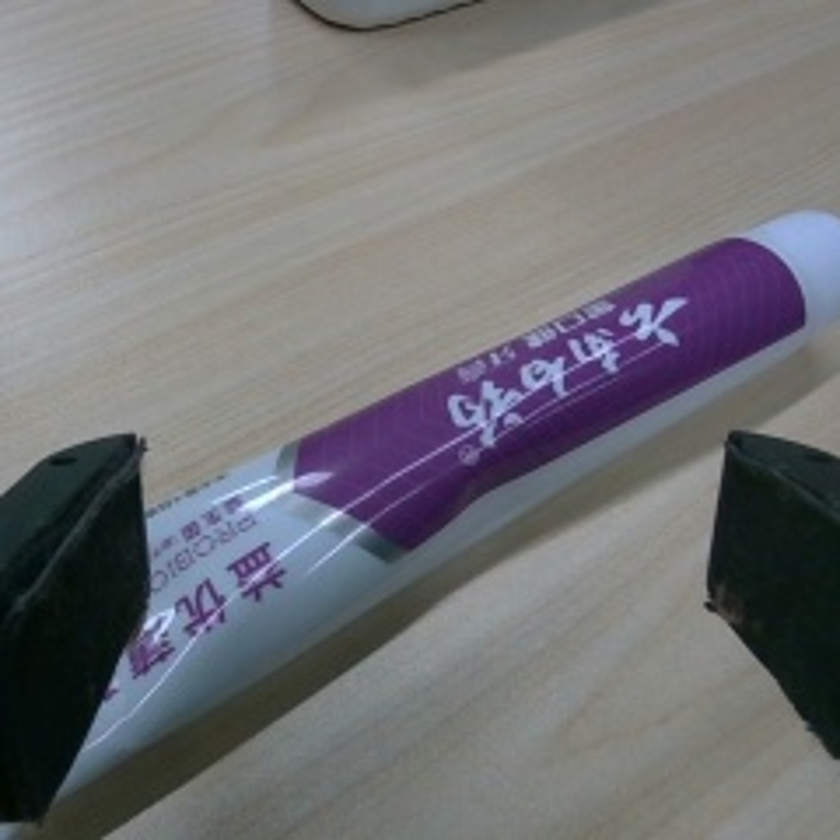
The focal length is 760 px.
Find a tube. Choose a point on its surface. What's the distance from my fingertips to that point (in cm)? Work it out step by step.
Where the fingertips would meet: at (435, 470), depth ≈ 11.4 cm
Tube: at (327, 523), depth ≈ 12.7 cm
Ahead = object depth − fingertip depth = 12.7 − 11.4 = 1.3 cm
Right of the fingertips ≈ -1.7 cm
Down from the fingertips ≈ 1.0 cm
Total distance = √(ahead² + right² + down²) = √(1.3² + (-1.7)² + 1.0²) = 2.4 cm
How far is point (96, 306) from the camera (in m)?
0.183
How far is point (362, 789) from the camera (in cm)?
12.1
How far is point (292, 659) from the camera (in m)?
0.133
